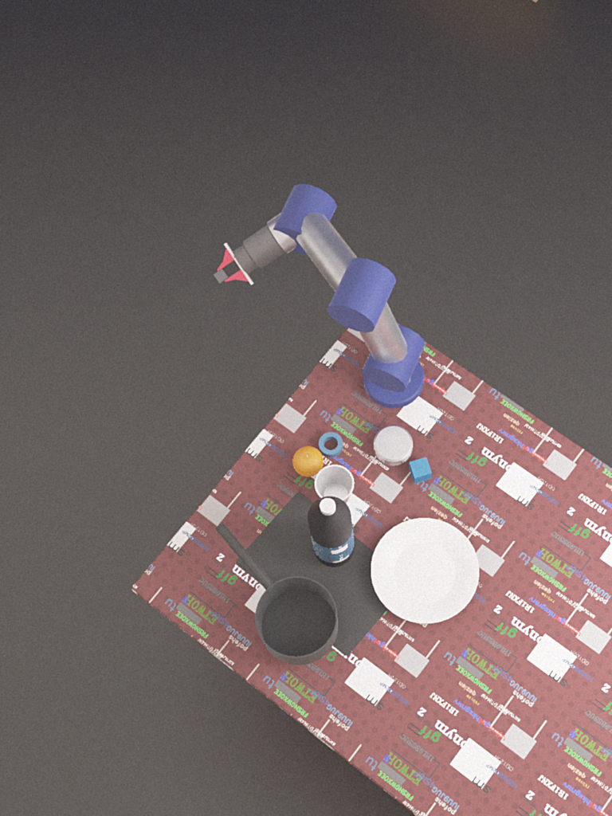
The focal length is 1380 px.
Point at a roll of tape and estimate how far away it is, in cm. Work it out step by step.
Pixel: (330, 437)
Edges: (331, 432), (331, 457)
Size in the image = 457 - 432 = 25 px
Actual size ≈ 5.6 cm
Distance = focal length · actual size / size in the image = 1380 · 5.6 / 25 = 309.1 cm
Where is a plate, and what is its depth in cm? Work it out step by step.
Pixel: (425, 570)
Edges: (371, 570), (478, 570)
Size in the image = 478 - 371 = 107 px
Actual size ≈ 22.6 cm
Distance = focal length · actual size / size in the image = 1380 · 22.6 / 107 = 291.5 cm
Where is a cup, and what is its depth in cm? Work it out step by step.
Pixel: (335, 482)
Edges: (315, 477), (353, 487)
Size in the image = √((353 - 315)² + (487 - 477)²) = 39 px
Actual size ≈ 8.6 cm
Distance = focal length · actual size / size in the image = 1380 · 8.6 / 39 = 304.3 cm
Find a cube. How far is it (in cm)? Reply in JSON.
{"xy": [420, 470], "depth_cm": 298.2}
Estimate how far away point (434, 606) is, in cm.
290.3
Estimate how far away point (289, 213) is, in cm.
288.5
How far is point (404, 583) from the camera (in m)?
2.929
